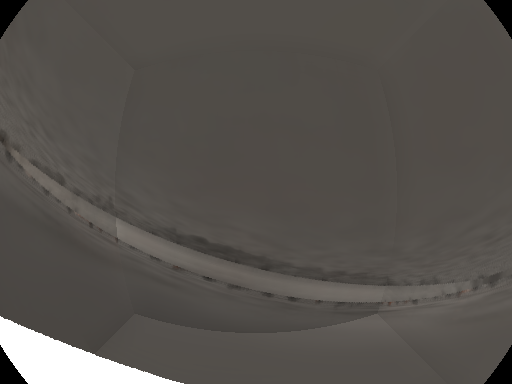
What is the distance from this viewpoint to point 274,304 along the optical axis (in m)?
0.133

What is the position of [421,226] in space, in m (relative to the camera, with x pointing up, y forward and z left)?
(-0.044, 0.156, -0.209)

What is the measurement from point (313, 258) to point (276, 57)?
393 millimetres

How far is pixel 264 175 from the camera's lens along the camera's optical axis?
15.2cm

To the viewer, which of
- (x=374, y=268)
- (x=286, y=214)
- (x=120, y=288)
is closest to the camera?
(x=120, y=288)

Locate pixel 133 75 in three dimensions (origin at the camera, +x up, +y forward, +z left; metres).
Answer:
(0.079, 0.083, 0.083)

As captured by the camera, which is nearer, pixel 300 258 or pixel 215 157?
pixel 215 157

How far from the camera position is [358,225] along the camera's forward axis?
190 mm

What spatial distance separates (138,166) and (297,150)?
193mm

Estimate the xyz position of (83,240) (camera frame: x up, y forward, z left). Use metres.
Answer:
(-0.025, 0.059, 0.088)

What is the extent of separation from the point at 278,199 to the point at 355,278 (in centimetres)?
63.3

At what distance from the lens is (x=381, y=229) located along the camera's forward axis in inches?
7.31

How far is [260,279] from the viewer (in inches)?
29.16

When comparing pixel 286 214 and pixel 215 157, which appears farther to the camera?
pixel 286 214

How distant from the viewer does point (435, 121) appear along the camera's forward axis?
0.061 metres

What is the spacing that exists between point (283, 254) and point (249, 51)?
394 millimetres

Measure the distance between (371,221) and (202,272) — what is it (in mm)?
736

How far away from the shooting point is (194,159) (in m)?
0.155

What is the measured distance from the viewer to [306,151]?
0.382 feet

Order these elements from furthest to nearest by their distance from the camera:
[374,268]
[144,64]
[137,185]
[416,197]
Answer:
[374,268] → [137,185] → [416,197] → [144,64]

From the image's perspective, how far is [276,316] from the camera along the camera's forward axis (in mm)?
67

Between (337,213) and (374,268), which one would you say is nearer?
(337,213)

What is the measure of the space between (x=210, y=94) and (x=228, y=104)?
13 mm
